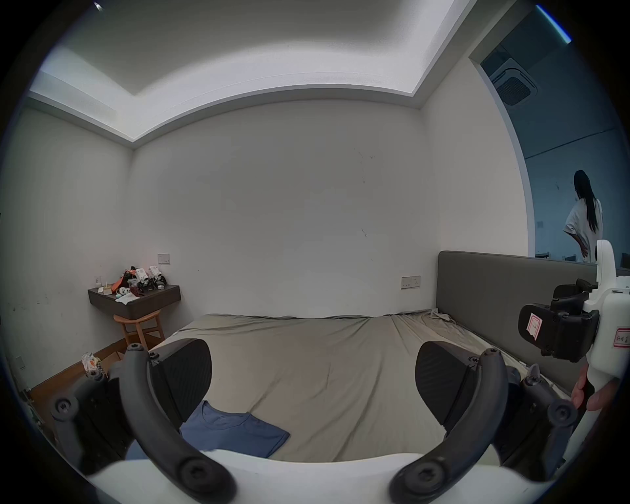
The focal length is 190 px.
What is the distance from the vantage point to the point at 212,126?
1306mm

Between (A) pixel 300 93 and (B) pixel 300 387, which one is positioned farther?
(A) pixel 300 93

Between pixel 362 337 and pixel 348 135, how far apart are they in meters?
1.493

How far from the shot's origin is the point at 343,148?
4.303 ft

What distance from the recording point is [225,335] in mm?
1045

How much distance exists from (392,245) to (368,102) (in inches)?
51.48

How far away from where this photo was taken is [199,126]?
130.4 cm

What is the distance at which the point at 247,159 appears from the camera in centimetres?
132.6

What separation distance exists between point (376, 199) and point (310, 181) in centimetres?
51.6

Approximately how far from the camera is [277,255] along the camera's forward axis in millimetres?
1366

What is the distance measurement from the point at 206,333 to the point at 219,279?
478mm

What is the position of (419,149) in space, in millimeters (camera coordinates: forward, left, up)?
(1296, -902, 895)

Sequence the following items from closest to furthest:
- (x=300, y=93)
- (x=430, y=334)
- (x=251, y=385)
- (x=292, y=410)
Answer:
(x=292, y=410) → (x=251, y=385) → (x=430, y=334) → (x=300, y=93)

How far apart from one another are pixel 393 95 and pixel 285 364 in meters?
2.126

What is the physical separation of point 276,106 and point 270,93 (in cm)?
15.1

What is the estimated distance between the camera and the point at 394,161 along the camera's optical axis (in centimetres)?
130.9

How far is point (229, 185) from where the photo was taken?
4.395 ft

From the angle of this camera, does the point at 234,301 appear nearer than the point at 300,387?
No

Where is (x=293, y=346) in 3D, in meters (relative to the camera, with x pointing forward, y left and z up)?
(0.971, 0.122, -0.530)

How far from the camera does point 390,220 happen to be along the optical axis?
1.337 m

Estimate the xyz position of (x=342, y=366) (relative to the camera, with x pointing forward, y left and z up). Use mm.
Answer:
(776, -130, -538)

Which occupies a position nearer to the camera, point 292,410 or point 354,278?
point 292,410

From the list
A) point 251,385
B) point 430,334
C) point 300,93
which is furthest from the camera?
point 300,93
